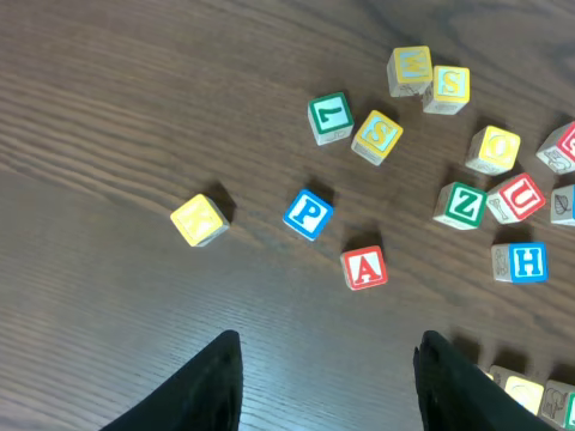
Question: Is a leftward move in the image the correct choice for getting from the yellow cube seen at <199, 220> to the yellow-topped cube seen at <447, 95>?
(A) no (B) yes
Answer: (A)

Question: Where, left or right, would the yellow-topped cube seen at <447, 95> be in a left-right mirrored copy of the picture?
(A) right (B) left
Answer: (B)

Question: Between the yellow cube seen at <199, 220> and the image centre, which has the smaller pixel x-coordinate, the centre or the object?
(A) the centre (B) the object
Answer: (B)

